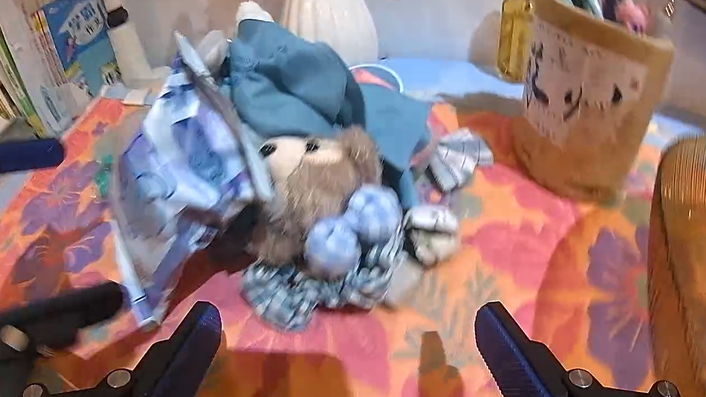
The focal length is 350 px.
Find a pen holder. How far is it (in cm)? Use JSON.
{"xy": [593, 80], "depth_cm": 14.1}
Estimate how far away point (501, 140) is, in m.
0.245
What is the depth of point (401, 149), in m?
0.181
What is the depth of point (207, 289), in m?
0.178
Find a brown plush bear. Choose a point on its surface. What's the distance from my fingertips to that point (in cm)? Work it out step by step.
Where the fingertips would meet: pixel (344, 303), depth ~ 12.9 cm
Brown plush bear: pixel (317, 174), depth ~ 14.0 cm
Ahead = object depth - fingertip depth = 14.0 - 12.9 = 1.1 cm
Right of the fingertips ~ -1.1 cm
Down from the fingertips ~ -5.0 cm
Distance = sqrt(ahead**2 + right**2 + down**2) = sqrt(1.1**2 + (-1.1)**2 + (-5.0)**2) = 5.2 cm
